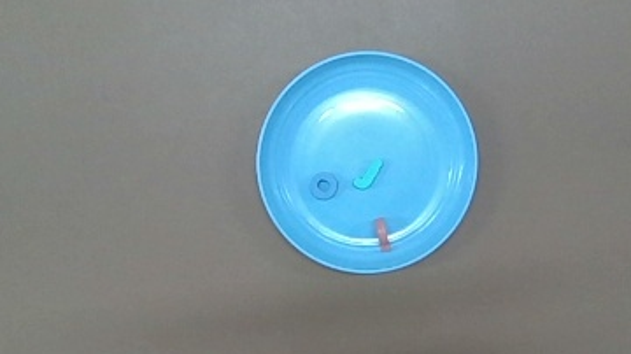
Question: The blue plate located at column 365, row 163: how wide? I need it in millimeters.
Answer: 199 millimeters

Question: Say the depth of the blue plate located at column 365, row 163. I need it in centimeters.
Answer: 62.8 centimeters

